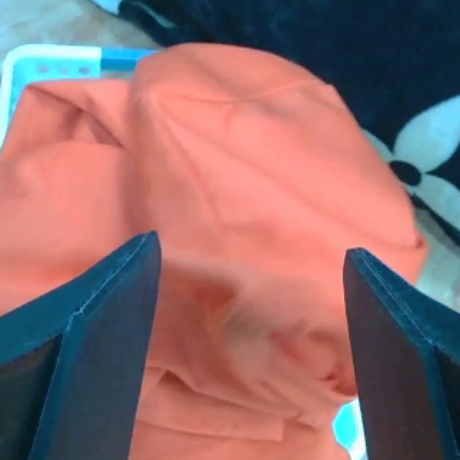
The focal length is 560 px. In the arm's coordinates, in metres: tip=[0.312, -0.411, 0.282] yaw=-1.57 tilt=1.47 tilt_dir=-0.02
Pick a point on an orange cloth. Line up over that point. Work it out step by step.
Orange cloth: at (223, 149)
Spot straight below the gripper: (192, 380)
Offset right in the picture ≈ 0.001 m
Offset up in the picture ≈ 0.094 m
Picture right, in the arm's axes = (cos(yaw), sin(yaw)) = (cos(-1.57), sin(-1.57)) = (0.001, -1.000)
Picture up, in the arm's axes = (-sin(yaw), cos(yaw)) = (1.000, 0.001)
Move = offset right · picture right + offset up · picture up = 0.001 · (0.001, -1.000) + 0.094 · (1.000, 0.001) = (0.094, -0.001) m
New position = tip + move = (0.312, -0.411) + (0.094, -0.001) = (0.406, -0.412) m
Distance to move = √(0.094² + (-0.001)²) = 0.094 m
Lined up before the move (within 0.02 m)? 0.094 ≥ 0.02, so no
